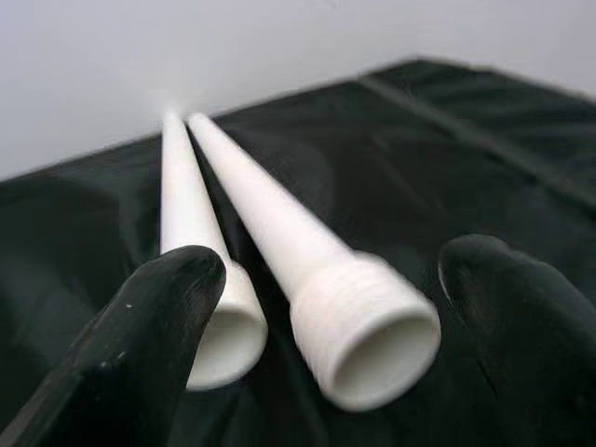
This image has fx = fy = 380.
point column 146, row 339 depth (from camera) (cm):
6
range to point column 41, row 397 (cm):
6
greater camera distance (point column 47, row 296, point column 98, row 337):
point column 47, row 296
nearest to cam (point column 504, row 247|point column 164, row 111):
point column 504, row 247
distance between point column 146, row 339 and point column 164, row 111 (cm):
43
